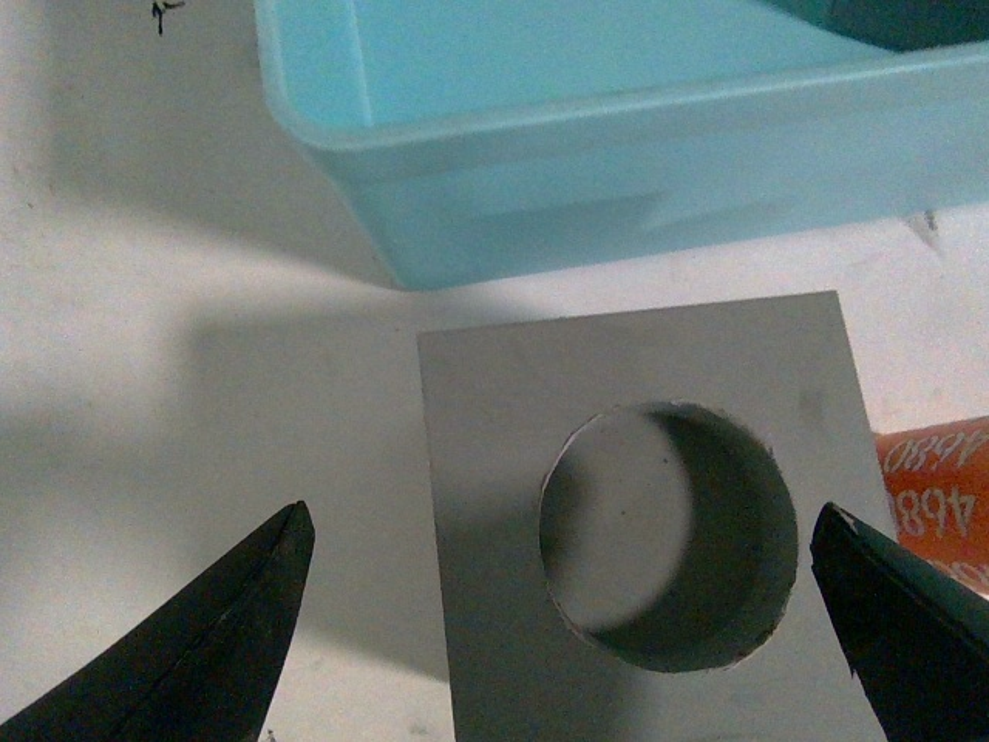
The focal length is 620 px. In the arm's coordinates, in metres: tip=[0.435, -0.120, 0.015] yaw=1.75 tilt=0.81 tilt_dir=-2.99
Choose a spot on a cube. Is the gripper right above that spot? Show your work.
Cube: pixel (512, 450)
Spot straight below the gripper: (536, 517)
Gap right in the picture ≈ -0.005 m
Gap up in the picture ≈ 0.012 m
Picture right, in the arm's axes = (cos(yaw), sin(yaw)) = (cos(1.75), sin(1.75)) = (-0.178, 0.984)
Picture up, in the arm's axes = (-sin(yaw), cos(yaw)) = (-0.984, -0.178)
Move = gap right * picture right + gap up * picture up = -0.005 * (-0.178, 0.984) + 0.012 * (-0.984, -0.178) = (-0.011, -0.007) m
Goal = tip + move = (0.435, -0.120) + (-0.011, -0.007) = (0.424, -0.127) m
Length of the move = sqrt((-0.011)^2 + (-0.007)^2) = 0.013 m
Lined up (within 0.02 m)? 0.013 < 0.02, so yes
